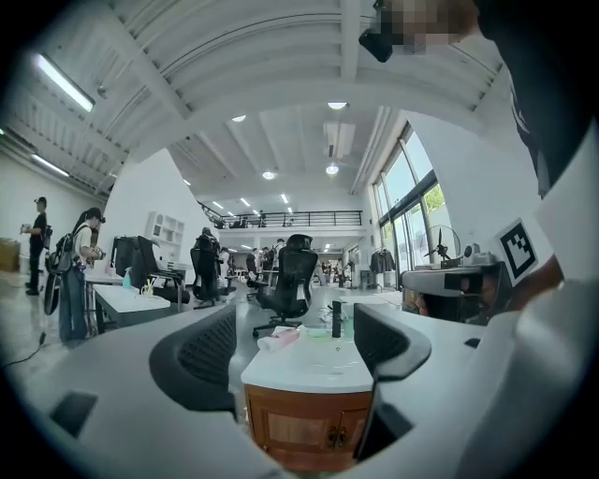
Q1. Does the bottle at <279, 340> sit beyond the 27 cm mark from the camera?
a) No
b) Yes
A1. b

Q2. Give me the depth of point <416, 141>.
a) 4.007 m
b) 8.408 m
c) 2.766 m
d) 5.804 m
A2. c

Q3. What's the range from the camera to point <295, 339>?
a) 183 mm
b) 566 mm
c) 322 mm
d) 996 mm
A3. b

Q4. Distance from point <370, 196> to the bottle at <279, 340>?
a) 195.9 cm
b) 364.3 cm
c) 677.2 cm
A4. c

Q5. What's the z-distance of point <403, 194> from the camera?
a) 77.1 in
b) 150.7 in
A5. b

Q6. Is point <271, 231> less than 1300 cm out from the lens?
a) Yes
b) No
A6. a

